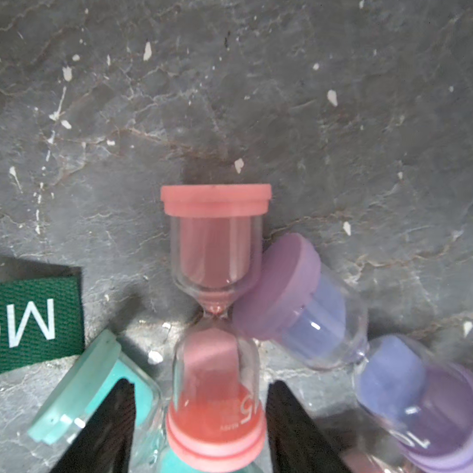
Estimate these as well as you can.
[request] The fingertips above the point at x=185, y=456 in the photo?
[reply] Yes.
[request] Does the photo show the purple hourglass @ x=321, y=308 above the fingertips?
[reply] Yes.
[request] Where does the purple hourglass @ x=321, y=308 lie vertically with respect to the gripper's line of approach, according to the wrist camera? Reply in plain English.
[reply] Offset is 12 mm up.
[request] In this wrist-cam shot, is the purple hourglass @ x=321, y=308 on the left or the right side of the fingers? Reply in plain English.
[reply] Right!
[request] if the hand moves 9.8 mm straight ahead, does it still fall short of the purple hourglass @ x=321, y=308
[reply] yes
